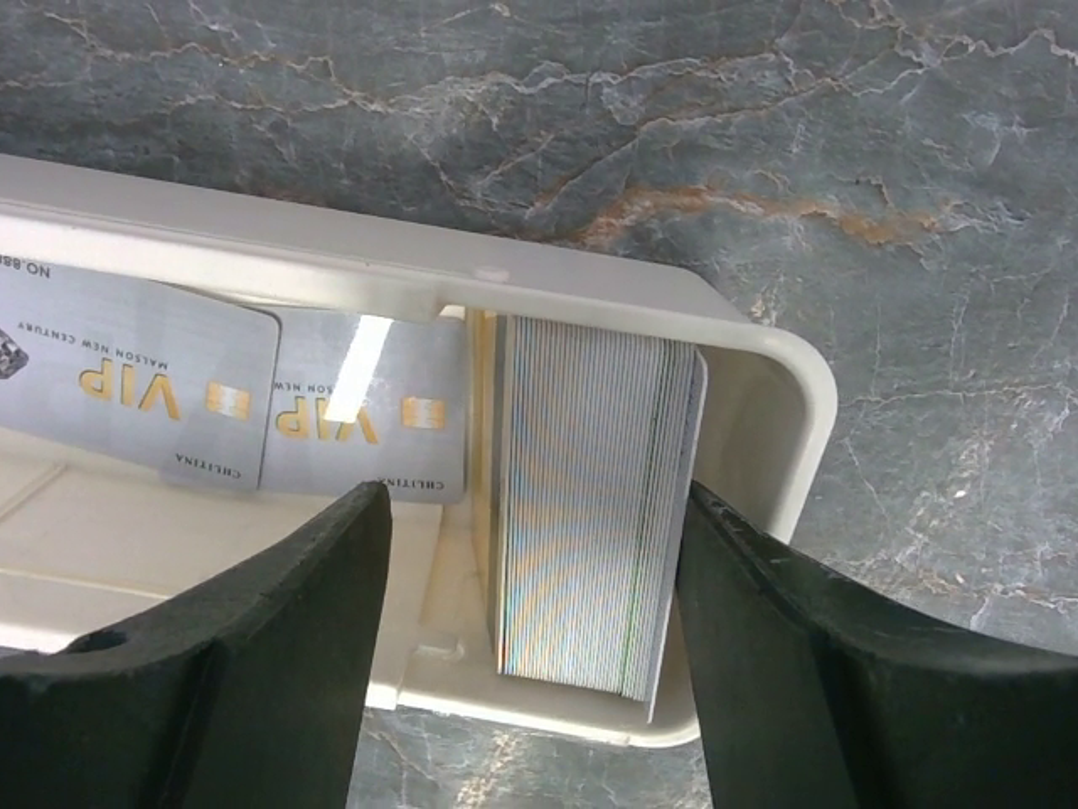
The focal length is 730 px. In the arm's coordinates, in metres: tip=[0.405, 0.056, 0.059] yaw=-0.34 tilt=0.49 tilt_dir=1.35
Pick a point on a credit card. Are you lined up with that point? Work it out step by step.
Credit card: pixel (112, 363)
Where the gripper would land: (527, 497)
Error right in the image ≈ -0.106 m
Error up in the image ≈ 0.017 m
Image right, in the arm's axes = (cos(yaw), sin(yaw)) = (cos(-0.34), sin(-0.34)) = (0.943, -0.333)
Image up, in the arm's axes = (-sin(yaw), cos(yaw)) = (0.333, 0.943)
Move = error right * image right + error up * image up = -0.106 * (0.943, -0.333) + 0.017 * (0.333, 0.943) = (-0.094, 0.051) m
New position = tip + move = (0.405, 0.056) + (-0.094, 0.051) = (0.311, 0.107) m
Distance to move = sqrt((-0.094)^2 + 0.051^2) = 0.107 m
Lined up (within 0.02 m)? 0.107 >= 0.02, so no
